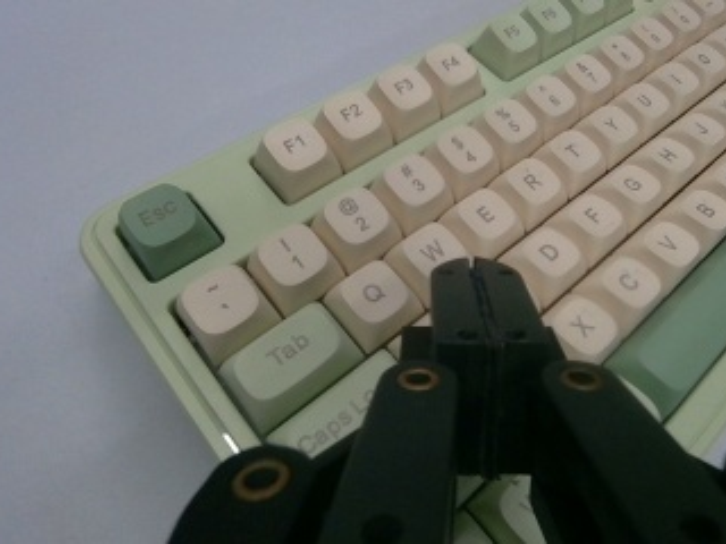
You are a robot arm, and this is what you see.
- the green Esc key at (166, 232) grasp width (m): 0.02
- farthest of the keyboard at (638, 148) and the green Esc key at (166, 232): keyboard
- depth of the green space bar at (674, 345) (m): 0.12
